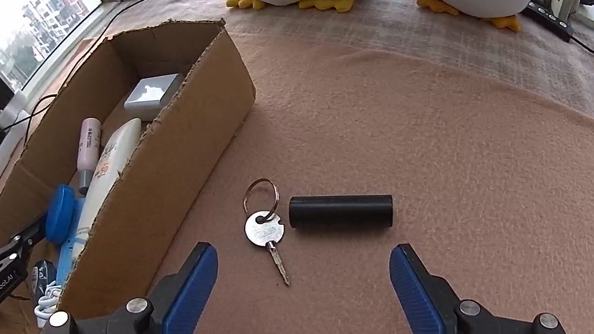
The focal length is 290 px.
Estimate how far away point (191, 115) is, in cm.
14.6
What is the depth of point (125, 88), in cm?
25.2
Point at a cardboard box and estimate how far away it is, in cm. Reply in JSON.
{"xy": [187, 144], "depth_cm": 15.0}
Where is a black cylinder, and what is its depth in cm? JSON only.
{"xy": [342, 212], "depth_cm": 14.2}
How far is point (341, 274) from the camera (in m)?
0.139
